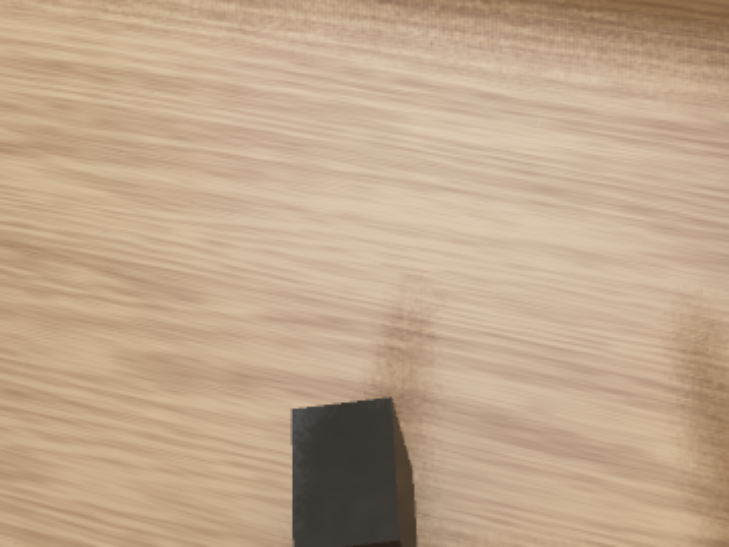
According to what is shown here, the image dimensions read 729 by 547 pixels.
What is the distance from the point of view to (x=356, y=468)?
61.5 cm

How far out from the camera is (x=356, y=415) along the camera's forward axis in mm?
630

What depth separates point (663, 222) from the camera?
2.426 feet

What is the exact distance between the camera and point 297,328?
0.74 metres

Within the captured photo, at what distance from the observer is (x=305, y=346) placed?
0.73 meters

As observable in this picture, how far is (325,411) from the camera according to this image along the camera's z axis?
63.3 cm

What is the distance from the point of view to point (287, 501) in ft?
2.24
